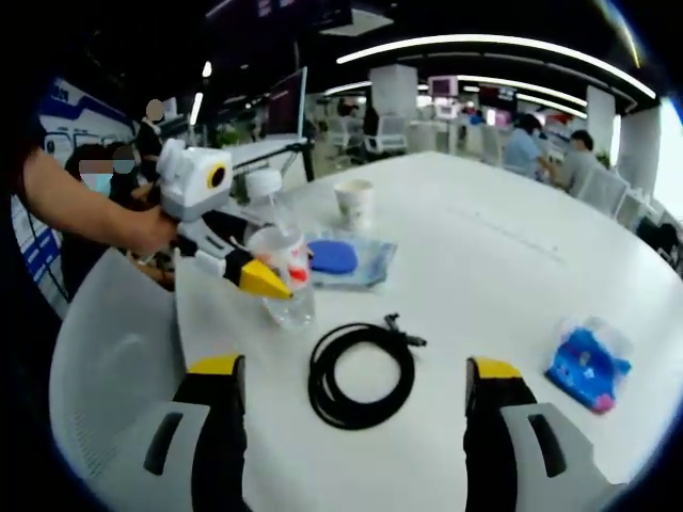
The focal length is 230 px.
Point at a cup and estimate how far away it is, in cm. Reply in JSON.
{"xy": [354, 194], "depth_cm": 37.5}
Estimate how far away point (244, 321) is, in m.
0.268
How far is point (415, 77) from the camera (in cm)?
412.1
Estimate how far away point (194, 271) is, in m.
0.369
